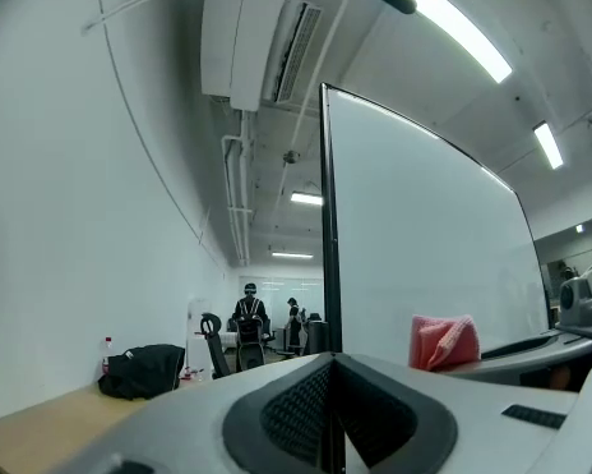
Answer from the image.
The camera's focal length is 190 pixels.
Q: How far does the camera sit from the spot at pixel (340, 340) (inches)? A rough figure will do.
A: ~9 inches.
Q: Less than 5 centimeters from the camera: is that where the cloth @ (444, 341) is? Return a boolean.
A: False
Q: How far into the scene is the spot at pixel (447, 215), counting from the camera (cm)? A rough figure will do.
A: ~37 centimeters.
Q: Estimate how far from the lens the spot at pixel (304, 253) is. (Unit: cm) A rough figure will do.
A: ~438 centimeters.
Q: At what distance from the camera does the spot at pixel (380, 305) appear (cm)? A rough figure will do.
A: ~26 centimeters.
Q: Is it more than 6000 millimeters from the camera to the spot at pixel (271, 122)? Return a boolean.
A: False
